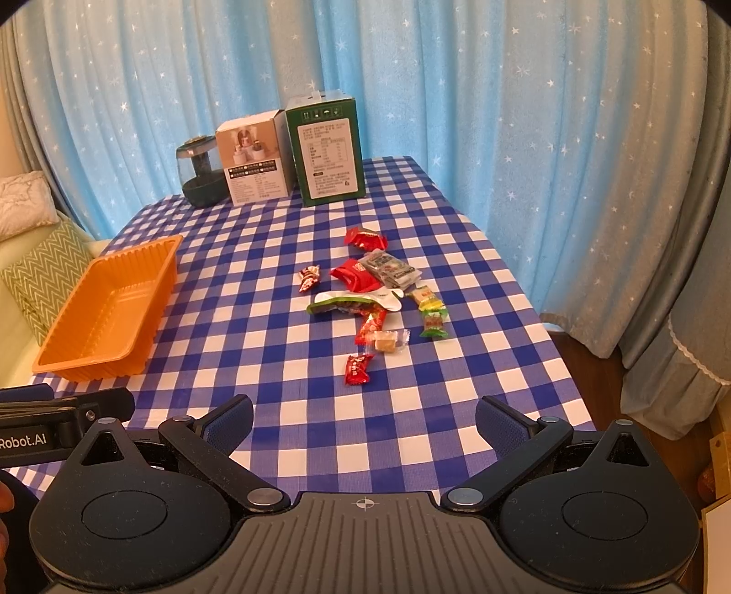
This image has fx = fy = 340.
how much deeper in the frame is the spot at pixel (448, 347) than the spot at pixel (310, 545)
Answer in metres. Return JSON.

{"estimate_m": 0.325}

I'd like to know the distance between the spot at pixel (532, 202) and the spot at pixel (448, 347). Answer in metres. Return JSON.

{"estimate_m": 0.739}

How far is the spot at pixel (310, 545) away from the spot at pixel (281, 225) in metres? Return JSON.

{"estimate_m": 0.617}

